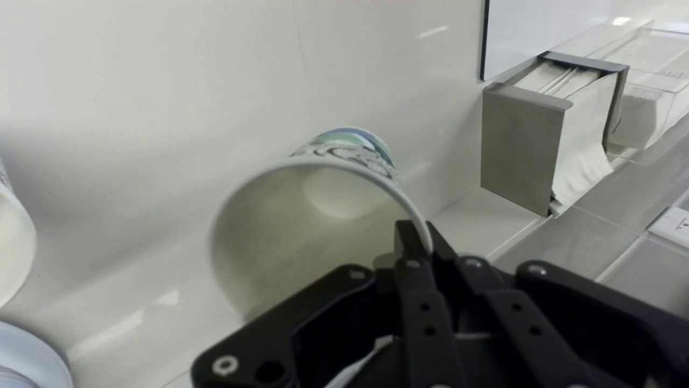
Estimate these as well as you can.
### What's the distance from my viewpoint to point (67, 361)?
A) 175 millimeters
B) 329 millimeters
B) 329 millimeters

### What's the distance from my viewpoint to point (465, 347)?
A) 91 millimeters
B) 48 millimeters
A) 91 millimeters

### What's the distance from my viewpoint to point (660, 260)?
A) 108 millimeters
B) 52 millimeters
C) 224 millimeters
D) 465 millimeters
D) 465 millimeters

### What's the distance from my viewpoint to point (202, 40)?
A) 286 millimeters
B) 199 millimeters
A) 286 millimeters

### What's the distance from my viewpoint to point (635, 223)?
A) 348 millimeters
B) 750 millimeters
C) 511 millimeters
C) 511 millimeters

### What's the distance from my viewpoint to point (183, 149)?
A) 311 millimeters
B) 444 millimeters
A) 311 millimeters

